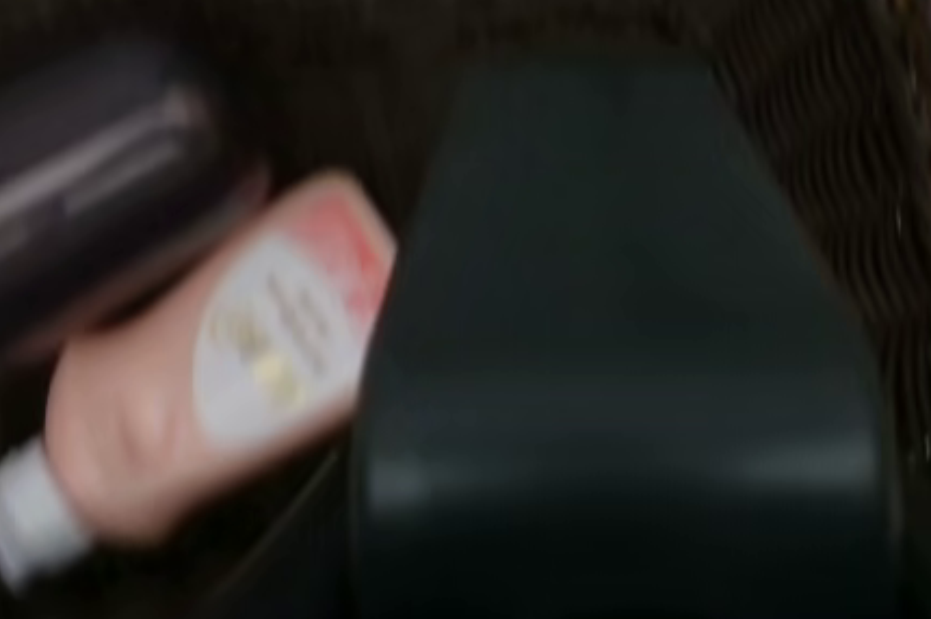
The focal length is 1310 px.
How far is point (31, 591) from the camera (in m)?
0.303
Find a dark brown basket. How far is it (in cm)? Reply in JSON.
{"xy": [830, 61], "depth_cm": 31.8}
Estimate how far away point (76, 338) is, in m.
0.326
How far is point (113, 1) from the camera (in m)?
0.326
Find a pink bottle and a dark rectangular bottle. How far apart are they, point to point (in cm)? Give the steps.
Pink bottle: at (204, 377), depth: about 31.5 cm
Dark rectangular bottle: at (29, 204), depth: about 29.9 cm
Difference in the image plane: about 5.5 cm
Depth difference = 31.5 - 29.9 = 1.6 cm
Distance = sqrt(difference in the image plane^2 + depth difference^2) = sqrt(5.5^2 + 1.6^2) = 5.7 cm
